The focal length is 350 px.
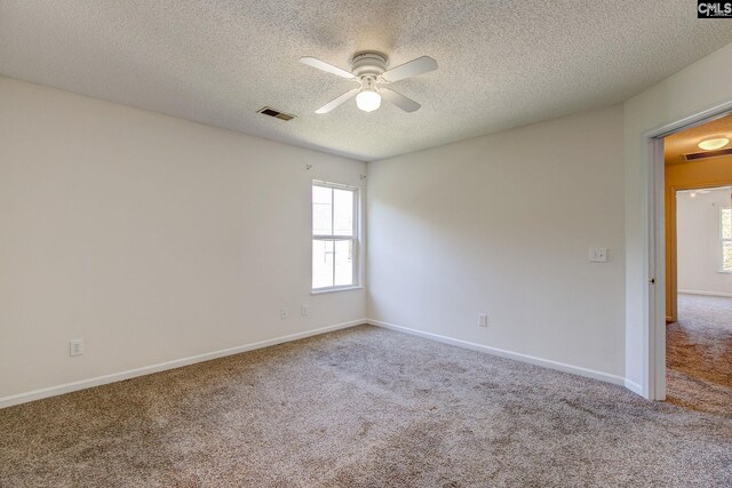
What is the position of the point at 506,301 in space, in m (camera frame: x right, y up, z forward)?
(1.52, -0.62, 3.76)

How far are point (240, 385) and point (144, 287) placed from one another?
4.27 feet

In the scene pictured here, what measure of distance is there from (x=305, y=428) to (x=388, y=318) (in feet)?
8.94

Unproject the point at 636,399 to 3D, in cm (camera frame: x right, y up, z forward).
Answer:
(210, -121, 271)

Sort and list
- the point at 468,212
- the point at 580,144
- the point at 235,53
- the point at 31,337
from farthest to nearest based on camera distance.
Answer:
the point at 468,212
the point at 580,144
the point at 31,337
the point at 235,53

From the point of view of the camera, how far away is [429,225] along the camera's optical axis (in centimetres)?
448

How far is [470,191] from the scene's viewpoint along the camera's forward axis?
407 cm

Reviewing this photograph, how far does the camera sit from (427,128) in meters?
3.69

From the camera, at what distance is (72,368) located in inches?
113

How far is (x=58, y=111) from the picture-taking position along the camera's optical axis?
2.81 meters

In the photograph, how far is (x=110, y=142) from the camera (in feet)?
10.0

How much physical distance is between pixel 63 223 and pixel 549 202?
4337mm

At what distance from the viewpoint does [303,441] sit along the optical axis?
2.15 meters

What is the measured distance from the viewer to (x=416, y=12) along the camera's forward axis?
1.83 m

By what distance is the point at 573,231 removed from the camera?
331cm

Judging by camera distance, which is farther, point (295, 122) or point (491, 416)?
point (295, 122)

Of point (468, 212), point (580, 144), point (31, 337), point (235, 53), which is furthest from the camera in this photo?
point (468, 212)

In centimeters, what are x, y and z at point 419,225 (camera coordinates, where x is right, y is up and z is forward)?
(70, 24, 459)

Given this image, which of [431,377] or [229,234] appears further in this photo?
[229,234]

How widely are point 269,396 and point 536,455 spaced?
6.30 feet

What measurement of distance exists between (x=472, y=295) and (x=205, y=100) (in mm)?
3366

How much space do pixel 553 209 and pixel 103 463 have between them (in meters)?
3.95
